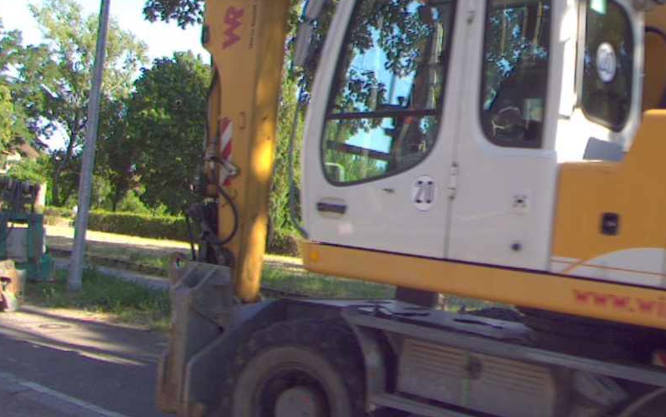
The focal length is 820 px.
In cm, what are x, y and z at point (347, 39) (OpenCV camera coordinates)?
(11, -95, 500)

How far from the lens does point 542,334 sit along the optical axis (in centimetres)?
475

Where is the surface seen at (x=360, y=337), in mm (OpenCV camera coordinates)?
(156, 701, 4692)

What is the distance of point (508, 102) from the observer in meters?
4.36

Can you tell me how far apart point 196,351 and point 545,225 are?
107 inches

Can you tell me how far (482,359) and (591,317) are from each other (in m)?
0.69

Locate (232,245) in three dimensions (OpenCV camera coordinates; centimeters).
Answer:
(-85, 32, 758)

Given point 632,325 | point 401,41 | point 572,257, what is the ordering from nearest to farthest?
point 632,325
point 572,257
point 401,41

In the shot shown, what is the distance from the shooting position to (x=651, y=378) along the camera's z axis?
11.6 feet

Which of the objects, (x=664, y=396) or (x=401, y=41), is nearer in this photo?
(x=664, y=396)

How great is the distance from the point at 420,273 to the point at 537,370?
2.84 feet

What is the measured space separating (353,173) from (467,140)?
0.85 meters

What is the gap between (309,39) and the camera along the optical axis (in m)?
5.17

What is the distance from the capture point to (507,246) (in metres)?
4.15

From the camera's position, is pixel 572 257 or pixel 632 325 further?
pixel 572 257

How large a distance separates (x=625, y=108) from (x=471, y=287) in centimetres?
142

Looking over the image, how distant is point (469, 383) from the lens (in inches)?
169

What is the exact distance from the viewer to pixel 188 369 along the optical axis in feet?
18.5

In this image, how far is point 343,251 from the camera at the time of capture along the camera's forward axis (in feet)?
16.1

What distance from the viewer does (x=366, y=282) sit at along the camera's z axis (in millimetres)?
4803

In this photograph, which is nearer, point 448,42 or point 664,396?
point 664,396

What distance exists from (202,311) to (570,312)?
269cm

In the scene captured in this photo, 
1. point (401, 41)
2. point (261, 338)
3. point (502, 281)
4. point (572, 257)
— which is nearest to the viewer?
point (572, 257)
